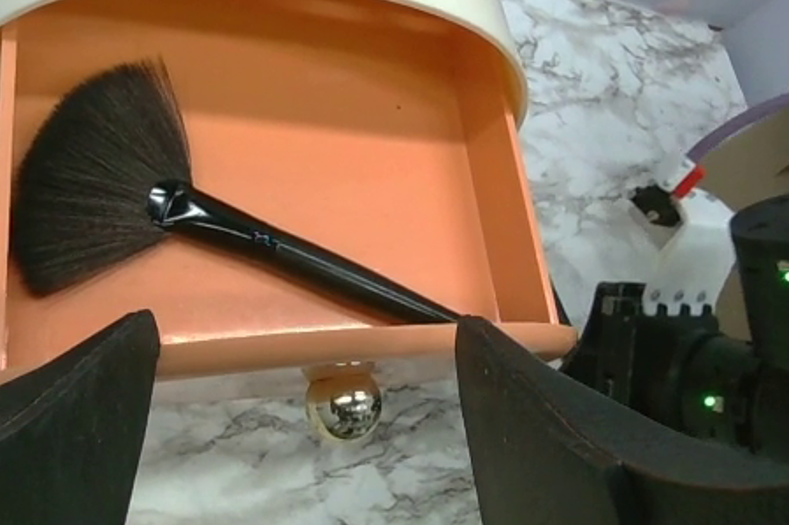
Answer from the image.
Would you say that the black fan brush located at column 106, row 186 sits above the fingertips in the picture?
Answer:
yes
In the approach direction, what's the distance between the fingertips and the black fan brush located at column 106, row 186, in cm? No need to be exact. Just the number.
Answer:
7
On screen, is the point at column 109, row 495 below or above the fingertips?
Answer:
below
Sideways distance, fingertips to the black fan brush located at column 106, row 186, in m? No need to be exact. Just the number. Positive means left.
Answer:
0.06
